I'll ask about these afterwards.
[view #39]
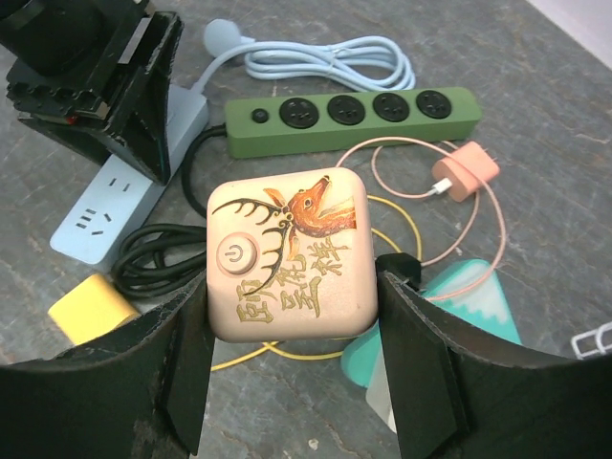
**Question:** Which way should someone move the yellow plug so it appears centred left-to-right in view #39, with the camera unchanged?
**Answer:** right

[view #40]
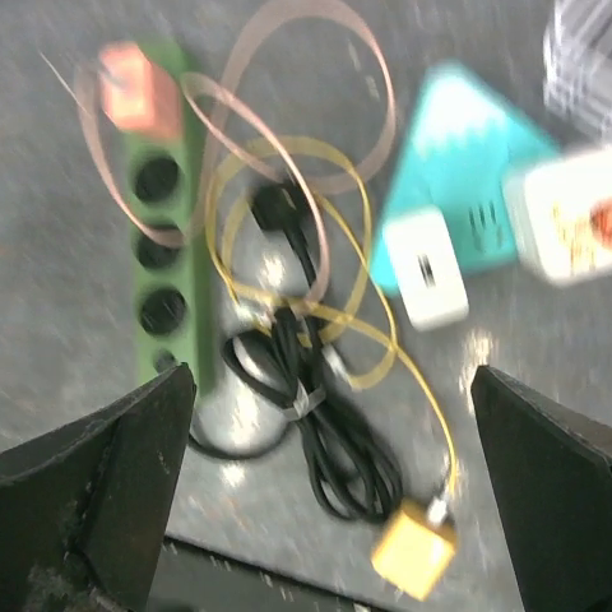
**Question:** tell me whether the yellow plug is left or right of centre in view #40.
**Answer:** right

